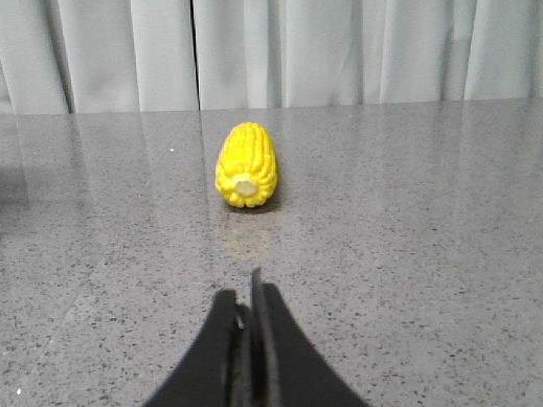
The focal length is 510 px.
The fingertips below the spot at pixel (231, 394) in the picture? No
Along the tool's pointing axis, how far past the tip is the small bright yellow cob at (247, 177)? 28.2 cm
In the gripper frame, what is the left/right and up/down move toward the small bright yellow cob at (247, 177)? Right by 0.2 cm, down by 6.5 cm
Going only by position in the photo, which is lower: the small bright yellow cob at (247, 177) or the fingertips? The fingertips
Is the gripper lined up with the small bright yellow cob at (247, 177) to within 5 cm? No
